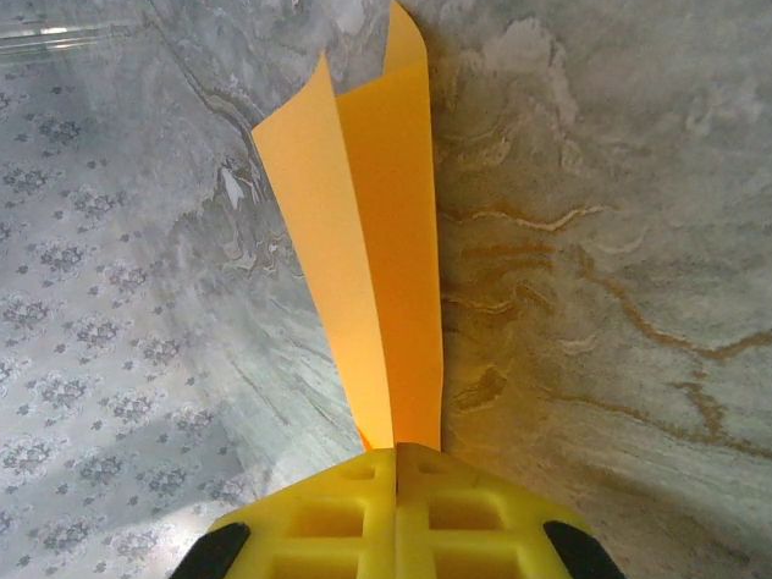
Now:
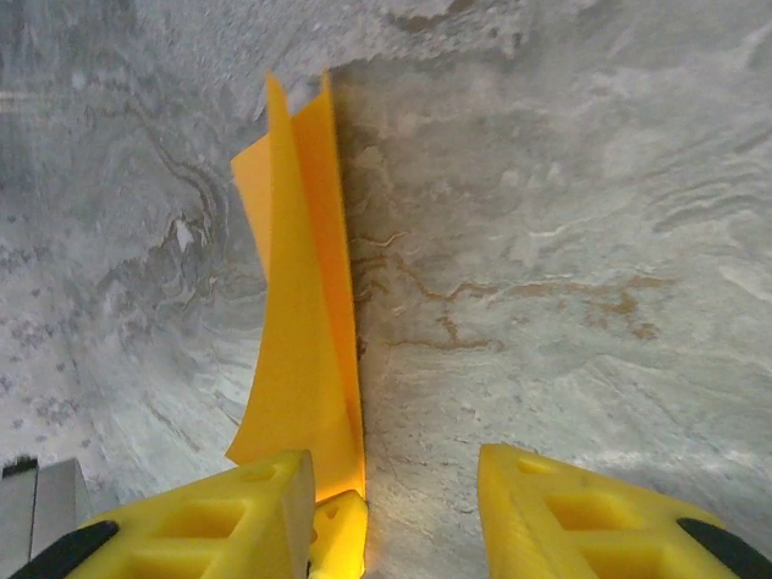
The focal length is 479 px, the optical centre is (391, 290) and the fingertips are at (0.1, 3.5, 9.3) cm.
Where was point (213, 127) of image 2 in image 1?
[240, 30]
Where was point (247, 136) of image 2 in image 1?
[286, 36]
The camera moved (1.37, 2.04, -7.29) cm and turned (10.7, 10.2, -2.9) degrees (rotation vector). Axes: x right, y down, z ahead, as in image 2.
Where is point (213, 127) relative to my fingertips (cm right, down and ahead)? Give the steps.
In image 1: (240, 30)
Lens distortion: small
With the camera's turn undone = (240, 30) rotated by (-10.7, -10.2, 2.9) degrees = (168, 114)
Disparity in x = 168 - 213 = -45 px
Pixels from centre = 168 - 391 = -223 px
Depth = (focal length * move right - pixels from centre * move ahead) / disparity = (479 * 1.37 - (-223) * (-7.29)) / (-45) = (656.23 - 1625.67) / (-45) = -969.44 / (-45) = 21.5 cm
Right of the camera = (x - centre x) * depth / focal length = (213 - 391) * 21.5 / 479 = -8.0 cm
Down from the camera = (y - centre y) * depth / focal length = (127 - 290) * 21.5 / 479 = -7.3 cm
From the fingertips = (right, down, depth) - fingertips = (-8.0, -7.3, 21.5) - (0.1, 3.5, 9.3) = (-8.1, -10.8, 12.2) cm
Would closing now pinch that exact spot? no
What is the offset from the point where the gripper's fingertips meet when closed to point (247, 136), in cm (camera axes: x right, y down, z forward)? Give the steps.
In image 1: (286, 36)
Lens distortion: small
With the camera's turn undone = (286, 36) rotated by (-10.7, -10.2, 2.9) degrees = (215, 125)
Disparity in x = 215 - 247 = -32 px
Pixels from centre = 215 - 391 = -176 px
Depth = (focal length * move right - pixels from centre * move ahead) / disparity = (479 * 1.37 - (-176) * (-7.29)) / (-32) = (656.23 - 1283.04) / (-32) = -626.81 / (-32) = 19.6 cm
Right of the camera = (x - centre x) * depth / focal length = (247 - 391) * 19.6 / 479 = -5.9 cm
Down from the camera = (y - centre y) * depth / focal length = (136 - 290) * 19.6 / 479 = -6.3 cm
From the fingertips = (right, down, depth) - fingertips = (-5.9, -6.3, 19.6) - (0.1, 3.5, 9.3) = (-6.0, -9.8, 10.3) cm
Would closing now pinch that exact spot? no
